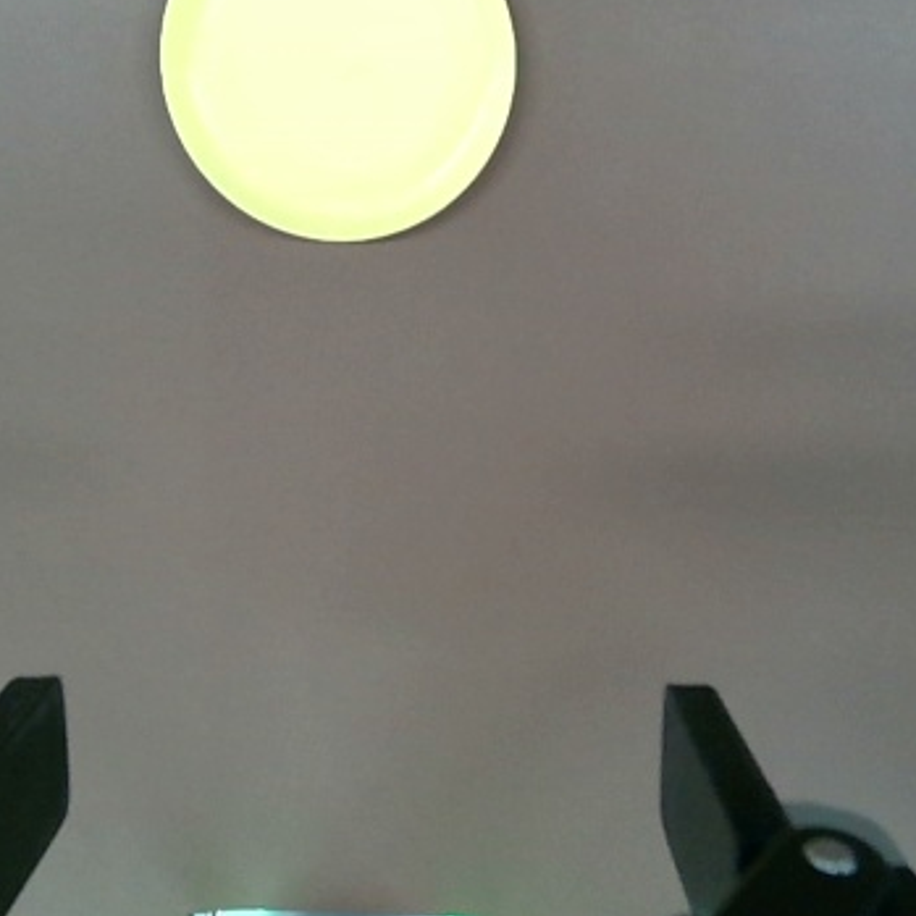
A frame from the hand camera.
<question>gripper pushed 980 mm where it points... still short of the yellow plate at pixel (339, 53)?</question>
<answer>No.</answer>
<question>how much to nudge the hand left or right for the yellow plate at pixel (339, 53)
A rough figure will do.</question>
<answer>Best guess: 40 mm left.</answer>
<question>From the wrist camera's point of view, how high or low is the yellow plate at pixel (339, 53) relative to the gripper's aim? A rough figure will do.</question>
<answer>Estimate: 168 mm up.</answer>
